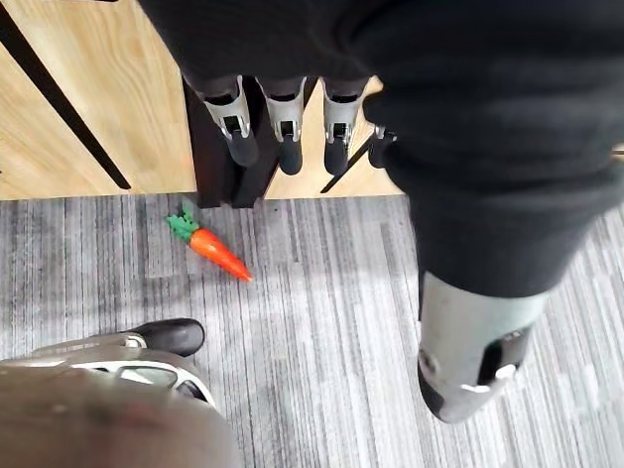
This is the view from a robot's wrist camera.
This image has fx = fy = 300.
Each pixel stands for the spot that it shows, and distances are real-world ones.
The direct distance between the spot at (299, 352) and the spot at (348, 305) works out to 16 cm.
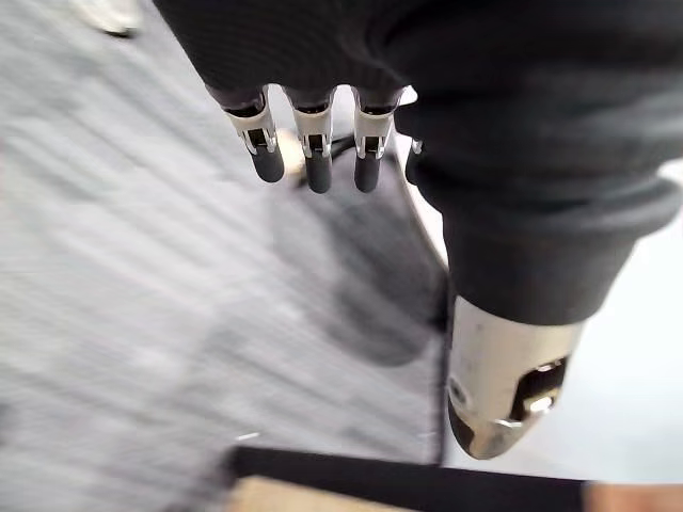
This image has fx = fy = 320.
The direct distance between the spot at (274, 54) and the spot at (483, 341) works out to 8 cm.
